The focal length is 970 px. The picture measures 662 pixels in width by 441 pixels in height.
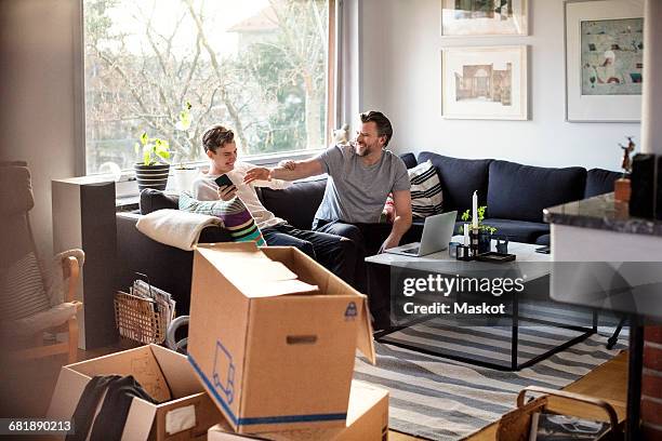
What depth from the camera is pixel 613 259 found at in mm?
2723

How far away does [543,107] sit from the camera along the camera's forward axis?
6.38m

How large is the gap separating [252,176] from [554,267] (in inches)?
94.8

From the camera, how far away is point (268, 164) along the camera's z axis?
6355mm

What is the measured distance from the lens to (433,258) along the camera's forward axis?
4.85 meters

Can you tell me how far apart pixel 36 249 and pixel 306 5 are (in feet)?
9.13

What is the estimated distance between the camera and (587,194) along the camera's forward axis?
19.1ft

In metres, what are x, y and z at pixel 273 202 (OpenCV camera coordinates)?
(-0.34, -0.10, 5.62)

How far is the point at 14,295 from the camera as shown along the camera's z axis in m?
4.18

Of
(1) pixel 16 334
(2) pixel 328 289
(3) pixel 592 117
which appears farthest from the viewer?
(3) pixel 592 117

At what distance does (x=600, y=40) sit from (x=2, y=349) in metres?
3.94

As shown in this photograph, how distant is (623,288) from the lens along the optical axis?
9.04 feet

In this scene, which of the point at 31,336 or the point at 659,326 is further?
the point at 31,336

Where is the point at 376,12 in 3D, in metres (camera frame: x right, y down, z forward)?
(0.33, -1.50, 6.98)

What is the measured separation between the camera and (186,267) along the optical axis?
183 inches

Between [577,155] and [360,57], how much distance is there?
1.69 meters

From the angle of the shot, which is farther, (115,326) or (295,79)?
(295,79)

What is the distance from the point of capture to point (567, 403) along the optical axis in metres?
4.11

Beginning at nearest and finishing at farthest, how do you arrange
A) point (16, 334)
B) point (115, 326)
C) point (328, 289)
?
point (328, 289)
point (16, 334)
point (115, 326)

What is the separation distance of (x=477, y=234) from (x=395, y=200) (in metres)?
0.67

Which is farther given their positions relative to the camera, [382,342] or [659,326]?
[382,342]

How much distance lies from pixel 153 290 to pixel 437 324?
1597mm

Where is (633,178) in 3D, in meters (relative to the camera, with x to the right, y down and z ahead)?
(0.85, -0.12, 2.73)
